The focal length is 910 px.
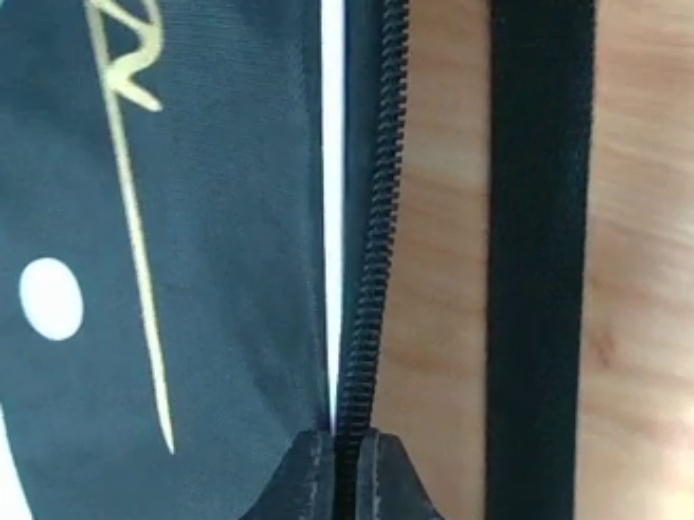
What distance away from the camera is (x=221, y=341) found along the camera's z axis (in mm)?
199

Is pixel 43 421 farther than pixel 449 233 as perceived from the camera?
Yes

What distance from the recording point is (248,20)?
0.179 meters

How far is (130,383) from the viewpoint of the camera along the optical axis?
20.8cm

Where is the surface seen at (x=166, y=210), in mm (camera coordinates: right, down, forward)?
(-38, -10, 195)

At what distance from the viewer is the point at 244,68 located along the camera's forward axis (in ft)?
0.596

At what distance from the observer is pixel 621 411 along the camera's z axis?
187mm

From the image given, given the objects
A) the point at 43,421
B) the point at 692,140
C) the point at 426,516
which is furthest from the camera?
the point at 43,421

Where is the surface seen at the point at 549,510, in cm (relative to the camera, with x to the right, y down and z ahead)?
(4.4, 5.5, 19.4)

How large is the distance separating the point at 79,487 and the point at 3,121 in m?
0.088

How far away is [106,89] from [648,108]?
10.8 cm

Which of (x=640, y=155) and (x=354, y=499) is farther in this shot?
(x=640, y=155)

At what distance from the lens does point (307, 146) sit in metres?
0.182

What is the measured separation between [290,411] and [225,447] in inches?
0.79

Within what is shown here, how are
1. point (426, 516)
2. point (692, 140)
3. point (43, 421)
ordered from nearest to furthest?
point (426, 516)
point (692, 140)
point (43, 421)

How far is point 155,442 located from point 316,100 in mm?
89

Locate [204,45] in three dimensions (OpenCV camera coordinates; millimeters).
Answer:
(-28, -42, 183)

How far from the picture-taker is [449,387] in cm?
19.3

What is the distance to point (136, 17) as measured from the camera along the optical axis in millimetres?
185

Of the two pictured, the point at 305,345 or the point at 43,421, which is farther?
the point at 43,421

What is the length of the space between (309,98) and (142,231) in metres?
0.048

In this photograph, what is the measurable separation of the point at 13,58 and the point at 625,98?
0.124m

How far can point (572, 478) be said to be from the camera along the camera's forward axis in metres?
0.191
